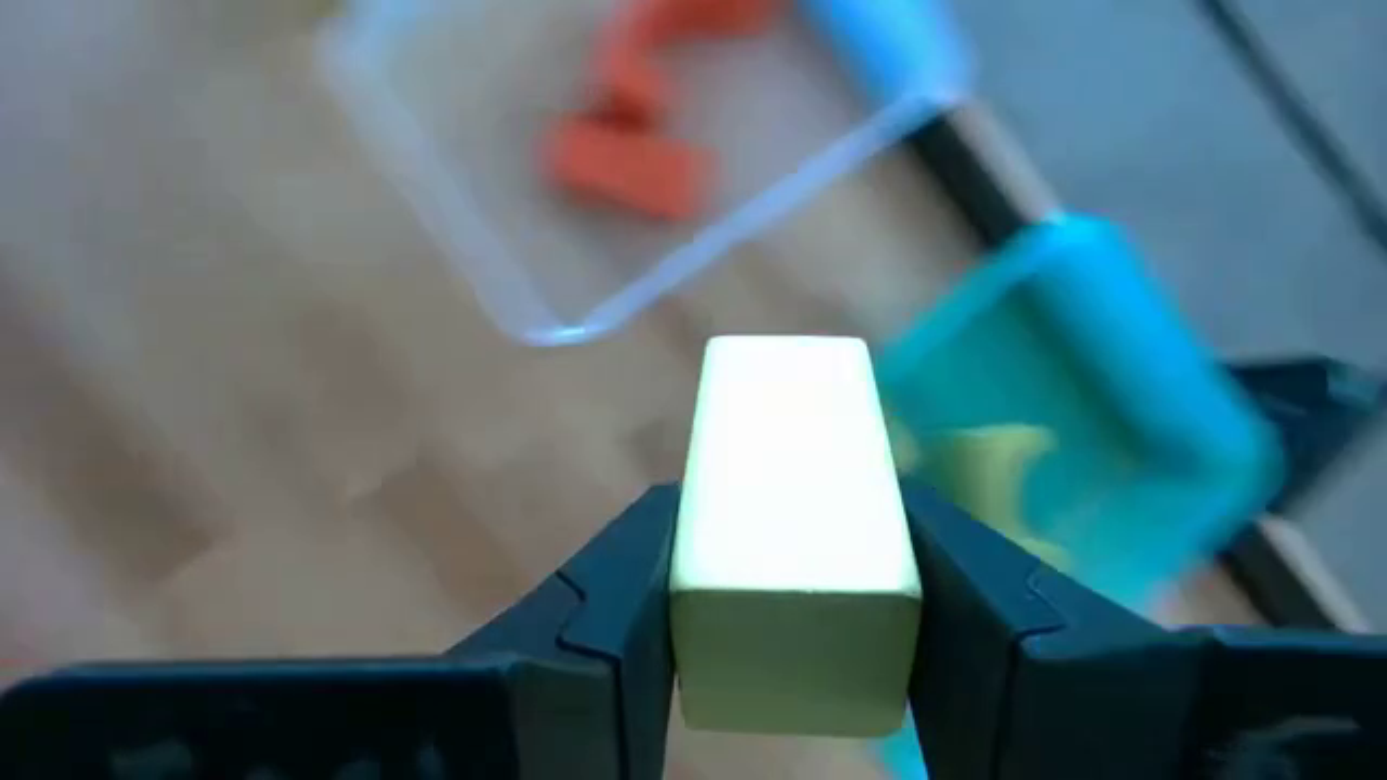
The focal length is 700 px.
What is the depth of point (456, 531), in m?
0.28
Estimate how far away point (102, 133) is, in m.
0.27
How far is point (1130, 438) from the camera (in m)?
0.32
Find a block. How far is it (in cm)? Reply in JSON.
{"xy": [792, 566], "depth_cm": 8.2}
